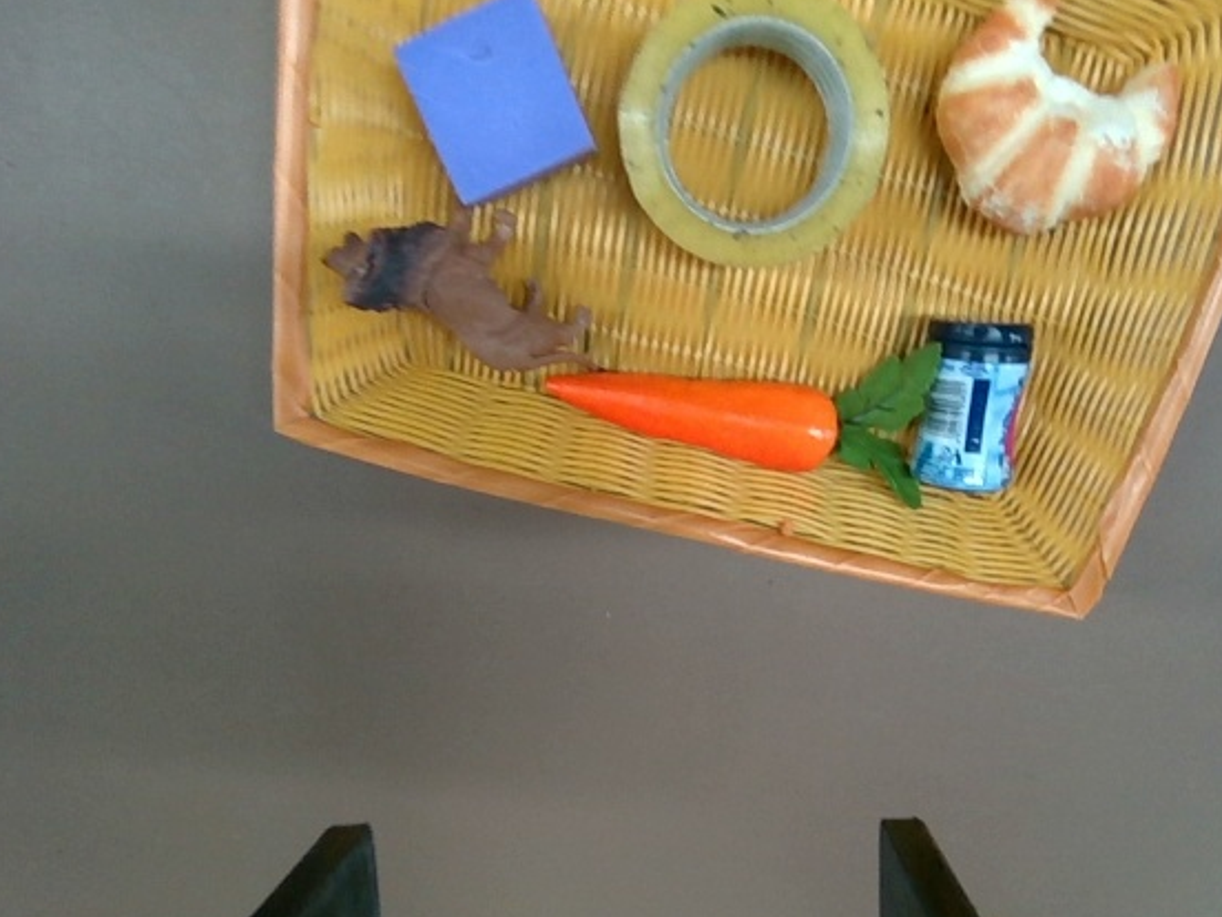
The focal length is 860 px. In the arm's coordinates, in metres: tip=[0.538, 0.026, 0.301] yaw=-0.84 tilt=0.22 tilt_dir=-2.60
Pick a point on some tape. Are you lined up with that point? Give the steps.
Tape: at (786, 21)
Where the gripper would land: (680, 467)
Error right in the picture: about 0.045 m
Error up in the picture: about 0.188 m
Picture right, in the arm's axes = (cos(yaw), sin(yaw)) = (cos(-0.84), sin(-0.84)) = (0.667, -0.745)
Picture up, in the arm's axes = (-sin(yaw), cos(yaw)) = (0.745, 0.667)
Move = error right * picture right + error up * picture up = 0.045 * (0.667, -0.745) + 0.188 * (0.745, 0.667) = (0.170, 0.092) m
Target = tip + move = (0.538, 0.026) + (0.170, 0.092) = (0.708, 0.118) m
Length of the move = sqrt(0.170^2 + 0.092^2) = 0.193 m
Lined up (within 0.02 m)? 0.193 >= 0.02, so no
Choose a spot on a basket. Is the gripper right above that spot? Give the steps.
Basket: at (1121, 295)
Where the gripper would land: (680, 467)
Error right in the picture: about 0.207 m
Error up in the picture: about 0.079 m
Picture right, in the arm's axes = (cos(yaw), sin(yaw)) = (cos(-0.84), sin(-0.84)) = (0.667, -0.745)
Picture up, in the arm's axes = (-sin(yaw), cos(yaw)) = (0.745, 0.667)
Move = error right * picture right + error up * picture up = 0.207 * (0.667, -0.745) + 0.079 * (0.745, 0.667) = (0.197, -0.102) m
Target = tip + move = (0.538, 0.026) + (0.197, -0.102) = (0.735, -0.076) m
Length of the move = sqrt(0.197^2 + (-0.102)^2) = 0.222 m
Lined up (within 0.02 m)? 0.222 >= 0.02, so no
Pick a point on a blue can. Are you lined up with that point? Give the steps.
Blue can: at (964, 450)
Where the gripper would land: (680, 467)
Error right in the picture: about 0.132 m
Error up in the picture: about 0.011 m
Picture right, in the arm's axes = (cos(yaw), sin(yaw)) = (cos(-0.84), sin(-0.84)) = (0.667, -0.745)
Picture up, in the arm's axes = (-sin(yaw), cos(yaw)) = (0.745, 0.667)
Move = error right * picture right + error up * picture up = 0.132 * (0.667, -0.745) + 0.011 * (0.745, 0.667) = (0.096, -0.091) m
Target = tip + move = (0.538, 0.026) + (0.096, -0.091) = (0.634, -0.065) m
Length of the move = sqrt(0.096^2 + (-0.091)^2) = 0.132 m
Lined up (within 0.02 m)? 0.132 >= 0.02, so no
